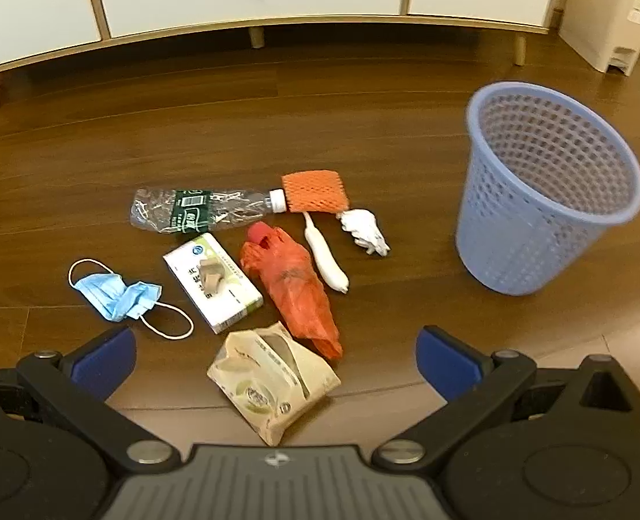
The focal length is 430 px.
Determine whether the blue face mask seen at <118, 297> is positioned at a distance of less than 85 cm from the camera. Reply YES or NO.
YES.
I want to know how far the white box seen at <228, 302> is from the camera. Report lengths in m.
Around 0.515 m.
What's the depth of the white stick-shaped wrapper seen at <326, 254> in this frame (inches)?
Roughly 22.7 in.
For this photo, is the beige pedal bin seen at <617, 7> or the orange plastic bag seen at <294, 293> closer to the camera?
It looks like the orange plastic bag is nearer.
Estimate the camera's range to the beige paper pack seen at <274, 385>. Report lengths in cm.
Somewhere near 42.2 cm.
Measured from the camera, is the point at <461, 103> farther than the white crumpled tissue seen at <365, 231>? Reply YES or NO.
YES.
